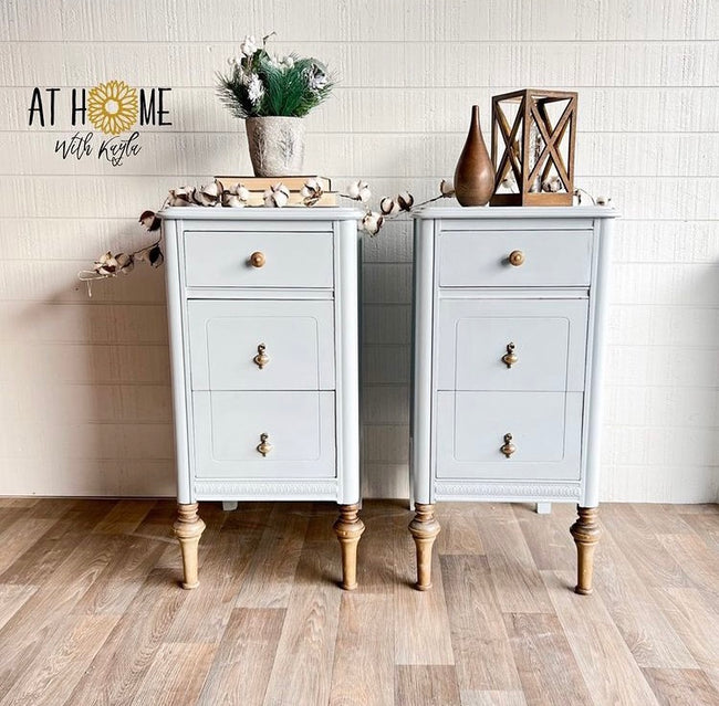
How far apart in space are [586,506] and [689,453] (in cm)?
70

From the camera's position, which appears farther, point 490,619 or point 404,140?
point 404,140

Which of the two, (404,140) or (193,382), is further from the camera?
(404,140)

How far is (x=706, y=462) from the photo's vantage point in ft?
7.09

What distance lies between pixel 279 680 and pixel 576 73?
167 cm

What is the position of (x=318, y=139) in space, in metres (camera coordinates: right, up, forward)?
(-0.11, 0.59, 2.04)

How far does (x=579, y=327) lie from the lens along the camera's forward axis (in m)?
1.57

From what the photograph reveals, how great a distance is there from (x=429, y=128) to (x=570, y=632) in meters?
1.32

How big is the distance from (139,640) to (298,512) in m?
0.70

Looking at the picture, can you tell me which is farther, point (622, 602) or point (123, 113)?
point (123, 113)

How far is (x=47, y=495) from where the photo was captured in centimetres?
224

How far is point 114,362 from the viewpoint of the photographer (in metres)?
2.18

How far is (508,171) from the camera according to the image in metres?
1.90

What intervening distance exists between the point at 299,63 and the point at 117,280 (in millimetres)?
833

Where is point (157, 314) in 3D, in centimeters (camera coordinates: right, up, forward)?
(-59, 11, 215)

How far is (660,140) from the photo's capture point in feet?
6.59

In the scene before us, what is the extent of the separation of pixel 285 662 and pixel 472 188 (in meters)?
1.05

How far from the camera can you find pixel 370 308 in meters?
2.13

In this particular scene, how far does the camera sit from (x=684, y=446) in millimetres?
2160

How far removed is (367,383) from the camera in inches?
85.4

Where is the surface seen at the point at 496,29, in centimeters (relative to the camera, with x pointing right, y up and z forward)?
(37, 87, 197)
